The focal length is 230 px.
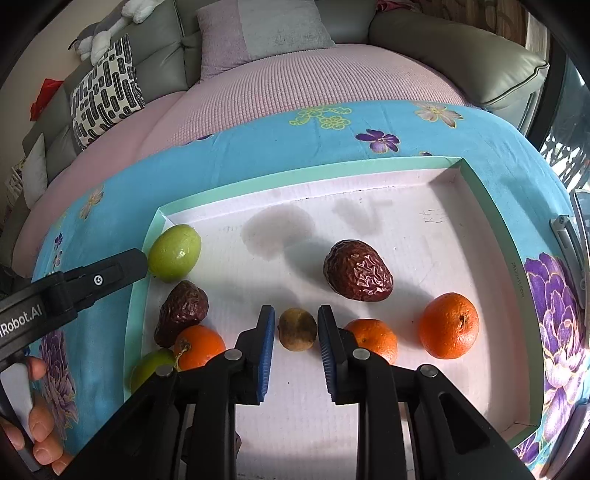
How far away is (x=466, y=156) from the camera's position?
0.602 feet

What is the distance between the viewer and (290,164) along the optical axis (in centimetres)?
21.6

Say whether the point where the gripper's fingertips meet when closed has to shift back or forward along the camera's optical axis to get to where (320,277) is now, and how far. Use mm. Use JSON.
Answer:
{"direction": "forward", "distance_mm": 26}

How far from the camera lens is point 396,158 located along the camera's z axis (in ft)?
0.518

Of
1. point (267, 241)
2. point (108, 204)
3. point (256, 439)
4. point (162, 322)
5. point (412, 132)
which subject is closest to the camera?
point (256, 439)

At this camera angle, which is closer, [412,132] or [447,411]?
[447,411]

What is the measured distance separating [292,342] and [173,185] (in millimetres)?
240

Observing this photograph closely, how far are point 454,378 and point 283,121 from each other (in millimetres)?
323

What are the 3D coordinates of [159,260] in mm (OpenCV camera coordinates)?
(-104, 5, 152)

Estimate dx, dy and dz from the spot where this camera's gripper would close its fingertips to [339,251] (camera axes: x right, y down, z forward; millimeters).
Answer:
(26, -38, 2)

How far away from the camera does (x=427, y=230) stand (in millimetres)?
155

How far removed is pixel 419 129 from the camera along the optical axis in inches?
8.41

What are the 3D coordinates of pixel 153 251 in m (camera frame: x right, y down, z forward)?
(-0.111, -0.002, 0.155)

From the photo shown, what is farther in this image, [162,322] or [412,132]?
[412,132]

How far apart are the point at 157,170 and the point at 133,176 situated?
63 millimetres

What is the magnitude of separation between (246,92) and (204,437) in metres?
0.469

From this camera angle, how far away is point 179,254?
15.5cm

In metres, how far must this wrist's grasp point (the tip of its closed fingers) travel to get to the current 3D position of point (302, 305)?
0.020

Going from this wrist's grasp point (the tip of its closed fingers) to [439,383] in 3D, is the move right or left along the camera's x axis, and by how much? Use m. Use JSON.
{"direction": "right", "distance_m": 0.049}

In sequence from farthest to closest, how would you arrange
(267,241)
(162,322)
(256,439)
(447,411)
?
(267,241) → (162,322) → (256,439) → (447,411)

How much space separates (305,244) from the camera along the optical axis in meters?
0.169

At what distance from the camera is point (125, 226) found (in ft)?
0.778

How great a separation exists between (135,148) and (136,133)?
8.2 centimetres

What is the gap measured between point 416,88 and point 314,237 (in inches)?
14.58

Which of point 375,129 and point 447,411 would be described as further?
point 375,129

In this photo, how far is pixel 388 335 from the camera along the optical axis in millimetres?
105

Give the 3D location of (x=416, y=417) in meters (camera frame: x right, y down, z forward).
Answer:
(0.040, 0.054, 0.052)
